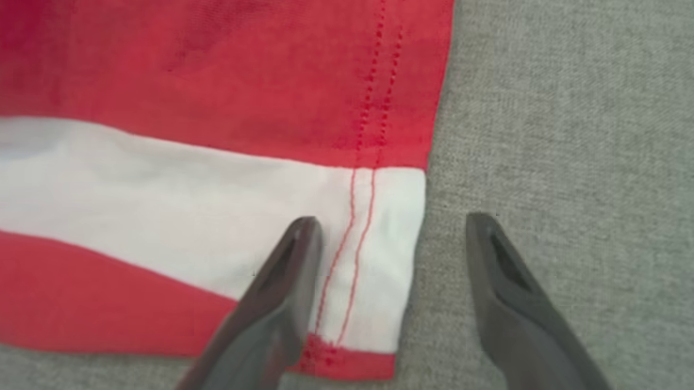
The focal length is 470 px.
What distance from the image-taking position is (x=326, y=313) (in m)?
0.10

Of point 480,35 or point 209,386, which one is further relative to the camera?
point 480,35

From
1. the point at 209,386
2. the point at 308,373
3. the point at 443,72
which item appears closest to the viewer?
the point at 209,386

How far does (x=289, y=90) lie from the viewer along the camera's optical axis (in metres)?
0.12

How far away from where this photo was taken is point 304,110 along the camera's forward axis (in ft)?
0.39

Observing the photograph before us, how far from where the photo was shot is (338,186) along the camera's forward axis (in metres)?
0.11

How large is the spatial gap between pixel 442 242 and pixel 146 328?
0.07 meters

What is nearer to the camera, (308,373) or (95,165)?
(308,373)

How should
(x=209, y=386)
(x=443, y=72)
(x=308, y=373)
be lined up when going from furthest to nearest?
(x=443, y=72), (x=308, y=373), (x=209, y=386)

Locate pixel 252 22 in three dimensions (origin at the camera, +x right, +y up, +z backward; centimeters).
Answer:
(-2.4, 4.4, -12.1)

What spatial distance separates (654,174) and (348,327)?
0.08 meters

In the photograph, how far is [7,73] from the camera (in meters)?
0.13

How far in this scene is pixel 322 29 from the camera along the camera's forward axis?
11.9 cm

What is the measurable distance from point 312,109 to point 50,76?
0.07m

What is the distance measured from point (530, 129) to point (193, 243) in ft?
0.28

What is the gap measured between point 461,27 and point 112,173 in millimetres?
100

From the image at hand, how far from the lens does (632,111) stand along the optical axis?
112mm

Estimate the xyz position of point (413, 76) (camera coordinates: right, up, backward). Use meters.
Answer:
(0.017, 0.030, -0.116)

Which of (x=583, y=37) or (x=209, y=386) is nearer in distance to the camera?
(x=209, y=386)

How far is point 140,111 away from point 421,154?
0.07m

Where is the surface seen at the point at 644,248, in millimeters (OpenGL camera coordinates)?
(65, -12, -97)

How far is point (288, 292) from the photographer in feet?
0.27

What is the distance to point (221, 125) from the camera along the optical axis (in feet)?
0.39
